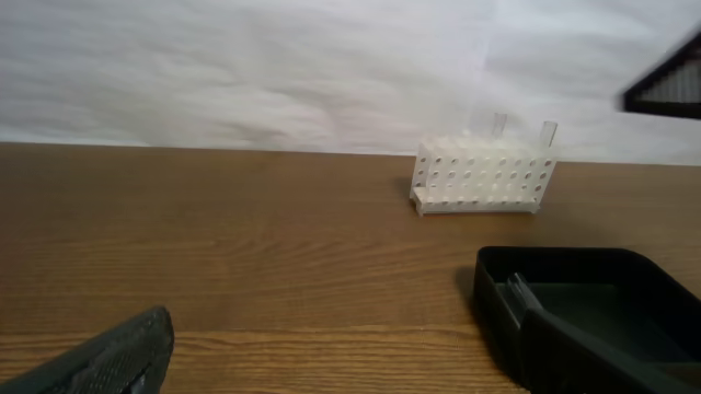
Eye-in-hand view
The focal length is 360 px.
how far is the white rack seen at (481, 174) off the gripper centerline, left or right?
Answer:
right by 169 millimetres
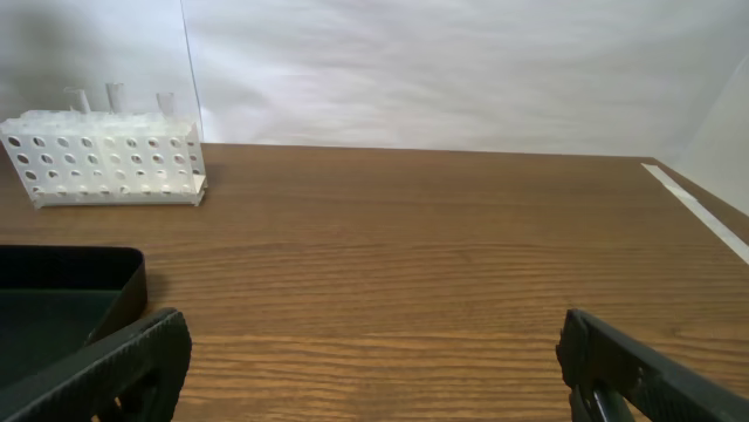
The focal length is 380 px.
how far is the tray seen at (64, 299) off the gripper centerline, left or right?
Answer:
left by 266 millimetres
